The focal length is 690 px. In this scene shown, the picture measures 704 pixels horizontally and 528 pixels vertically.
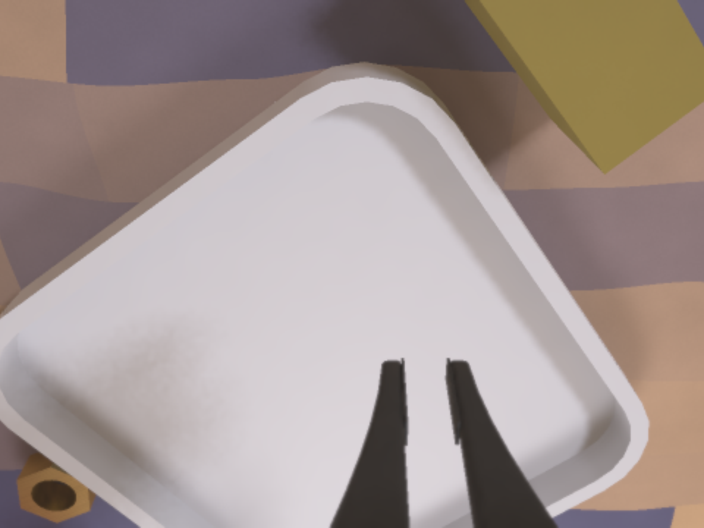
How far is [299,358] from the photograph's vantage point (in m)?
0.261

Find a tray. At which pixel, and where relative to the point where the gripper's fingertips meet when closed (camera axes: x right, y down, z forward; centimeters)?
(304, 323), offset (-3.1, 0.2, 12.3)

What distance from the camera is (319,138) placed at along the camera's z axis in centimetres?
22.1

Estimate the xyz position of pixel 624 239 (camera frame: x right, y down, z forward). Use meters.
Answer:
(0.098, -0.009, 0.244)

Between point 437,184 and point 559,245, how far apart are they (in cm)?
5.2

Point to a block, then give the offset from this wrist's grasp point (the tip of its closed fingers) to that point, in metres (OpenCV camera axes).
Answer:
(605, 66), offset (0.048, -0.068, 0.034)

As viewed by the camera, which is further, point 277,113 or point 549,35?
point 277,113

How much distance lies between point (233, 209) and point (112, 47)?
0.060 metres

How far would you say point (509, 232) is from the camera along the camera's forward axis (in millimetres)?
219

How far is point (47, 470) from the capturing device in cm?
26.8

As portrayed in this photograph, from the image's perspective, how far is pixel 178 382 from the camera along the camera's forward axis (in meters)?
0.264

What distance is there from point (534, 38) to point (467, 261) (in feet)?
0.319

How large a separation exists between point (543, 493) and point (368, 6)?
0.203 m

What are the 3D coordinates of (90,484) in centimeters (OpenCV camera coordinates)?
(-9.7, 8.2, 26.4)

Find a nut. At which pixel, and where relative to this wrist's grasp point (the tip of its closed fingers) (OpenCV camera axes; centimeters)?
(52,492), offset (-13.3, 7.1, 15.5)

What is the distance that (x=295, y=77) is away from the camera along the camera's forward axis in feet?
0.705

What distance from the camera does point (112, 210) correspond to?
0.234 meters

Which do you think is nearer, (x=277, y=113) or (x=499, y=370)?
(x=277, y=113)

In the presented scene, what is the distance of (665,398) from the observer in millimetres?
279
